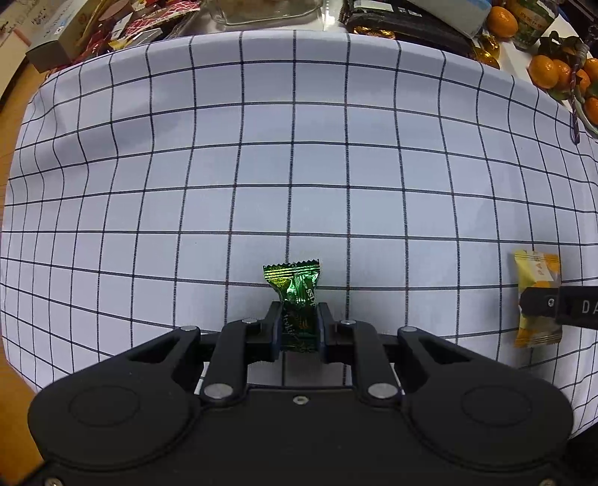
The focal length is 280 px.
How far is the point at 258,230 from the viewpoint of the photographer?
0.20 m

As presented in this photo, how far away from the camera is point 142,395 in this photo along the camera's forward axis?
5.2cm

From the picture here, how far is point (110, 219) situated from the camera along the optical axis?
0.20 metres

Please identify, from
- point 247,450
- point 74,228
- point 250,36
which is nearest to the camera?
point 247,450

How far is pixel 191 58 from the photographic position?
0.19 metres

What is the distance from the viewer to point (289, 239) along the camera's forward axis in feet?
0.63

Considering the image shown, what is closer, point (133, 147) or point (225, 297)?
point (225, 297)

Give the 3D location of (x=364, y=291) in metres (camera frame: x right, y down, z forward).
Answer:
(0.042, 0.032, 0.185)

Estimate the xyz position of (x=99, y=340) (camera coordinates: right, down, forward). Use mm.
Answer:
(-176, 84, 185)

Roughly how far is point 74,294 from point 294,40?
29.5 centimetres

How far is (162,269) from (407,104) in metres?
0.24

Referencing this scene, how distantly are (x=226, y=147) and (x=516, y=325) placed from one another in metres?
0.28

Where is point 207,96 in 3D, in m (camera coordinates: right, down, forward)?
(-0.082, -0.128, 0.209)

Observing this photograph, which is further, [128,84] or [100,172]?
[100,172]

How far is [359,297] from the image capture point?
0.604 feet

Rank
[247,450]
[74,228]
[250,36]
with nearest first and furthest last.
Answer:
[247,450], [250,36], [74,228]

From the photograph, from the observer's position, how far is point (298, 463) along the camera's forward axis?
0.04 meters

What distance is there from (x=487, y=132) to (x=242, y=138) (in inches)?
8.65

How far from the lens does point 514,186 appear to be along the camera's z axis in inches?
7.57

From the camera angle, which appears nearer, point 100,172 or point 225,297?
point 225,297

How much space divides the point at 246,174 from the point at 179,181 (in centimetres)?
5.7

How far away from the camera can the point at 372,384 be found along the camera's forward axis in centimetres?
6.1

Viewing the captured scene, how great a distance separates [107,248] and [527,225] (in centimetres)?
36.8
